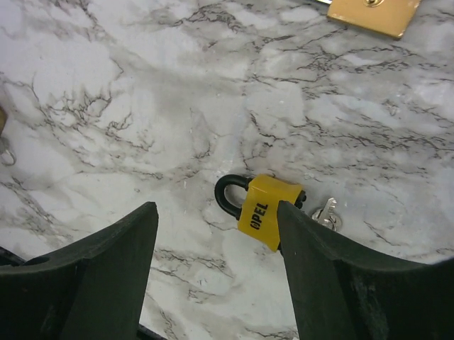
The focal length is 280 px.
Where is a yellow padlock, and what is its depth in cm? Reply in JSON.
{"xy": [257, 215], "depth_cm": 19.4}
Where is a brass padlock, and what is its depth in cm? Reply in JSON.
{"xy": [386, 17], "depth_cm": 15.6}
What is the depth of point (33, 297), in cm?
5.5
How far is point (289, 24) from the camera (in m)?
0.185
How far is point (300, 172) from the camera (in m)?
0.204
